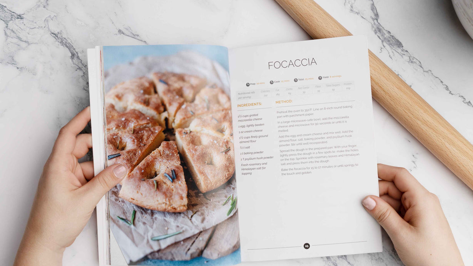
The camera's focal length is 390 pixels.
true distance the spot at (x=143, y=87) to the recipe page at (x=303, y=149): 0.173 meters.
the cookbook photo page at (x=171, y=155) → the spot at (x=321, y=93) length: 0.164 meters.
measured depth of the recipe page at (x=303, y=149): 0.403 meters.
